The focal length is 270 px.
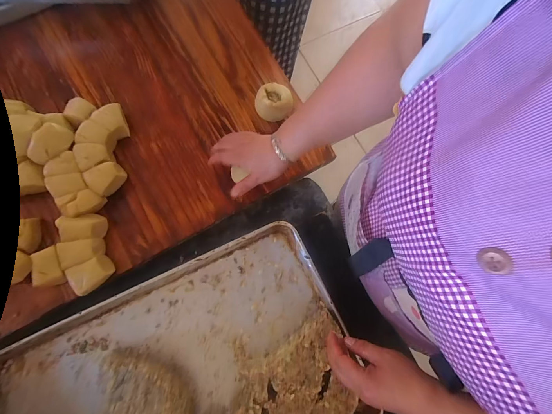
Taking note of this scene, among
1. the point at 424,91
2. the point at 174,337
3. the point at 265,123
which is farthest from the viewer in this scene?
the point at 265,123

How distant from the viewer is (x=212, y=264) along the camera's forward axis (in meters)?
0.533

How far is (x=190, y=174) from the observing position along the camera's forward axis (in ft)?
1.739

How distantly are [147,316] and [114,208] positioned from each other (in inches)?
8.56

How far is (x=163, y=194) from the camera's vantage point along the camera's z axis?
0.520 m

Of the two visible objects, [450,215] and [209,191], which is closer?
[450,215]

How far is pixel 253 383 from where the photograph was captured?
1.479ft

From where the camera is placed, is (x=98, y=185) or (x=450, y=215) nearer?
(x=450, y=215)

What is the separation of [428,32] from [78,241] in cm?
55.2

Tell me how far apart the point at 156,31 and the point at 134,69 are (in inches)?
4.13

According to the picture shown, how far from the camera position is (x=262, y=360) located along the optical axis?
0.506 meters

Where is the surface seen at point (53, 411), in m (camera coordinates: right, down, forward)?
(-0.392, 0.361, 0.468)

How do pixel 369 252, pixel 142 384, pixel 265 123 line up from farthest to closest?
pixel 265 123 > pixel 142 384 > pixel 369 252

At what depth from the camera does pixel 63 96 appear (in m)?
0.554

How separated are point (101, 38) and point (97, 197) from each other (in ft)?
1.244

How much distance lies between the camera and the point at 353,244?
1.442 ft

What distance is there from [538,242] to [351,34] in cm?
184.3

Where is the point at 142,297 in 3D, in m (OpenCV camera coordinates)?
(-0.255, 0.173, 0.507)

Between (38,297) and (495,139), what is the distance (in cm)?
66.3

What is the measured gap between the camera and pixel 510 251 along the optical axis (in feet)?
0.468

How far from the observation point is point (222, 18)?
59.6 cm

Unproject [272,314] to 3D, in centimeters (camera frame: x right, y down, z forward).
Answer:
(-0.7, 21.2, 52.7)

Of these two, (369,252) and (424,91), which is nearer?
(424,91)
